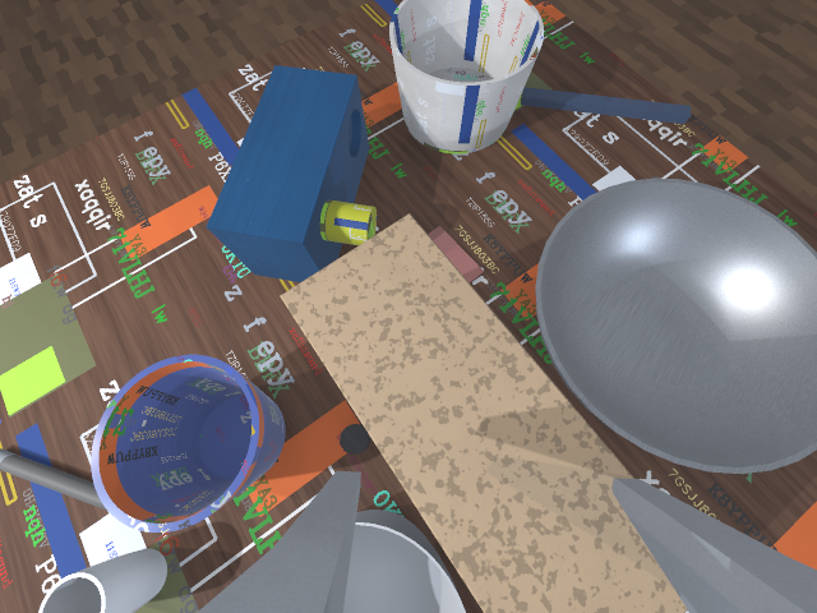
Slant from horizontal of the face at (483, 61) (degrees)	84°
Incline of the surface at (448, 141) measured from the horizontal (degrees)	84°
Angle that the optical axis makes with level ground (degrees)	71°
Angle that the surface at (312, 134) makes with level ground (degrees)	0°
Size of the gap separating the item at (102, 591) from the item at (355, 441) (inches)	5 in
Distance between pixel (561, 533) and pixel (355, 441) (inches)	5 in
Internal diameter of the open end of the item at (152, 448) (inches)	3 in
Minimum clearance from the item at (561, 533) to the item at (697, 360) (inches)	1 in
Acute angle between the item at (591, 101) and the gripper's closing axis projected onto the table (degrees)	9°
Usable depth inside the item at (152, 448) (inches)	3 in
